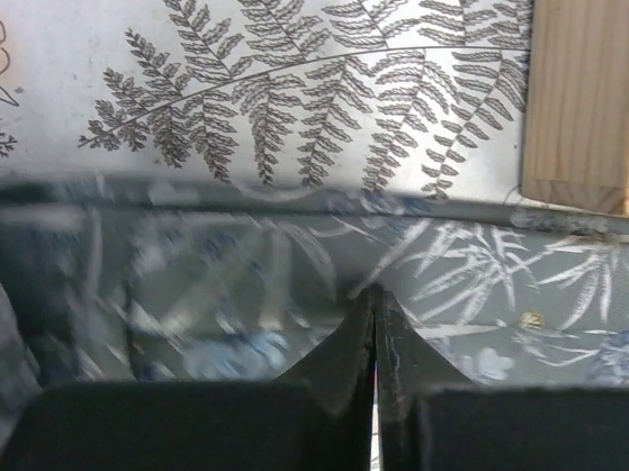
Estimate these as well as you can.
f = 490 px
The estimated depth of the spot at pixel column 75, row 200 from the camera is 140mm.
The distance from the camera to the spot at pixel column 155, row 105 is 142mm.
The spot at pixel column 612, row 48 is at a depth of 109mm.
The spot at pixel column 146, row 175 is more remote from the camera than the spot at pixel column 295, row 411 by 111mm.
The z-distance from the camera to the spot at pixel column 496, row 239 is 146mm.
Between the spot at pixel column 155, row 105 and the spot at pixel column 612, row 48, the distance is 120mm.
